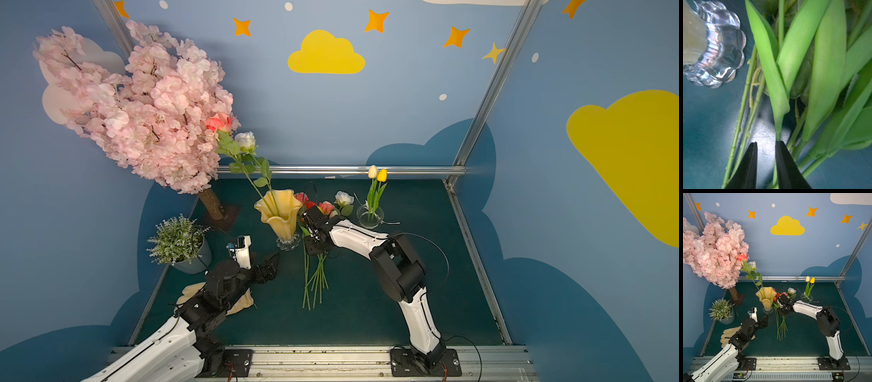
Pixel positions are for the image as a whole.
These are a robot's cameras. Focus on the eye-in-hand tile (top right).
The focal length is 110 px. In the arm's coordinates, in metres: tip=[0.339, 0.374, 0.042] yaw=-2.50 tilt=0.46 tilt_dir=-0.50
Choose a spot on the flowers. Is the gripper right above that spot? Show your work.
Flowers: pixel (826, 73)
Where the gripper would land: (770, 135)
Error right in the picture ≈ 0.042 m
Error up in the picture ≈ 0.062 m
Picture right, in the arm's axes = (cos(yaw), sin(yaw)) = (cos(-2.50), sin(-2.50)) = (-0.801, -0.598)
Picture up, in the arm's axes = (-sin(yaw), cos(yaw)) = (0.598, -0.801)
Move = error right · picture right + error up · picture up = 0.042 · (-0.801, -0.598) + 0.062 · (0.598, -0.801) = (0.003, -0.075) m
Target = tip + move = (0.339, 0.374) + (0.003, -0.075) = (0.342, 0.299) m
Distance to move = √(0.003² + (-0.075)²) = 0.075 m
Lined up (within 0.02 m)? 0.075 ≥ 0.02, so no
